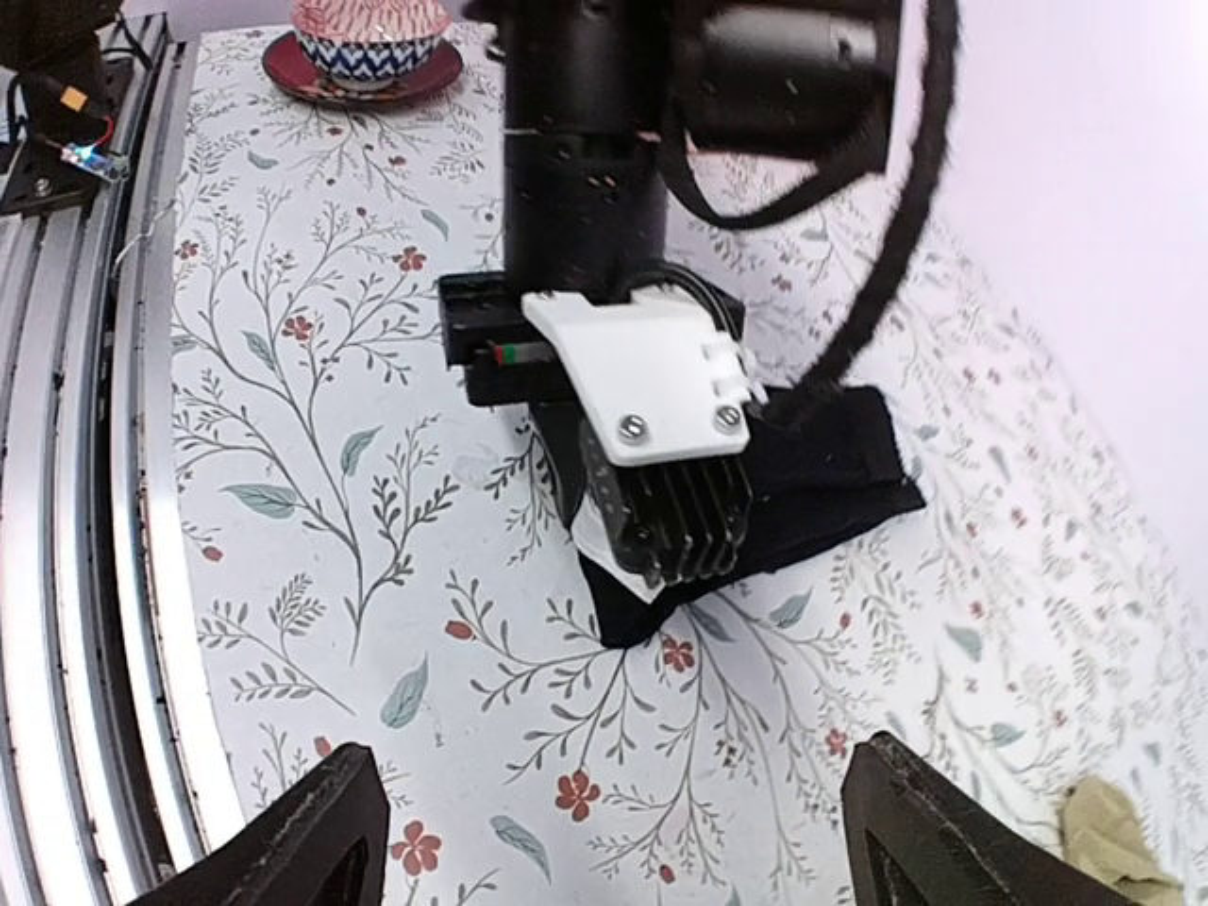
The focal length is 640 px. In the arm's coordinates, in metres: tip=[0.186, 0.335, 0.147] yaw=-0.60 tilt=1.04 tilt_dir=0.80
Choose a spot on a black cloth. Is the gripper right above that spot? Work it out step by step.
Black cloth: pixel (827, 480)
Spot straight below the gripper: (509, 802)
Error right in the image ~ 0.146 m
Error up in the image ~ 0.145 m
Image right, in the arm's axes = (cos(yaw), sin(yaw)) = (cos(-0.60), sin(-0.60)) = (0.825, -0.565)
Image up, in the arm's axes = (-sin(yaw), cos(yaw)) = (0.565, 0.825)
Move = error right * image right + error up * image up = 0.146 * (0.825, -0.565) + 0.145 * (0.565, 0.825) = (0.202, 0.037) m
Goal = tip + move = (0.186, 0.335) + (0.202, 0.037) = (0.388, 0.372) m
Distance to move = sqrt(0.202**2 + 0.037**2) = 0.205 m
Lined up (within 0.02 m)? 0.205 >= 0.02, so no
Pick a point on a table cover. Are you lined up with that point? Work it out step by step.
Table cover: pixel (391, 603)
Spot straight below the gripper: (509, 802)
Error right in the image ~ -0.050 m
Error up in the image ~ 0.073 m
Image right, in the arm's axes = (cos(yaw), sin(yaw)) = (cos(-0.60), sin(-0.60)) = (0.825, -0.565)
Image up, in the arm's axes = (-sin(yaw), cos(yaw)) = (0.565, 0.825)
Move = error right * image right + error up * image up = -0.050 * (0.825, -0.565) + 0.073 * (0.565, 0.825) = (0.000, 0.088) m
Goal = tip + move = (0.186, 0.335) + (0.000, 0.088) = (0.186, 0.423) m
Distance to move = sqrt(0.000**2 + 0.088**2) = 0.088 m
Lined up (within 0.02 m)? 0.088 >= 0.02, so no
